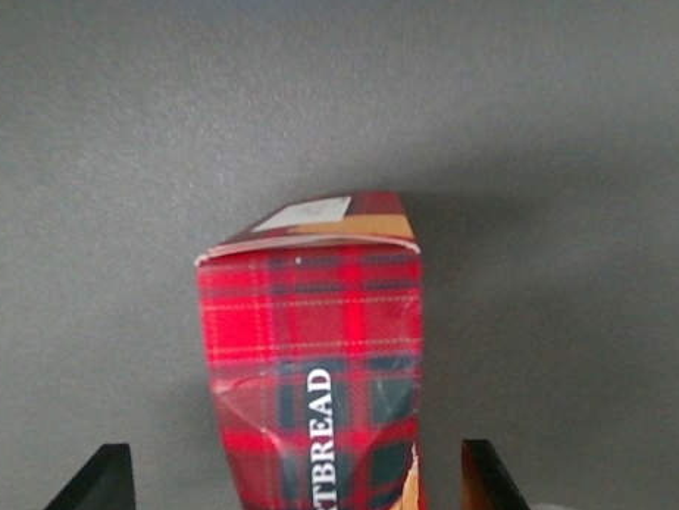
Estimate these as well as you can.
**Question:** Could you estimate how far the red tartan box at 312,387 is from the camera? No need to be exact. Tell me briefly.
**Answer:** Somewhere near 108 millimetres.

**Question:** Tell me the distance from the camera to the point at 146,83. No need to be exact. Tell me briefly.
**Answer:** 201 millimetres, roughly.

**Question:** How far is the point at 665,43 from me, looking through this camera? No need to be exact. Tell me briefly.
**Answer:** The depth is 196 millimetres.

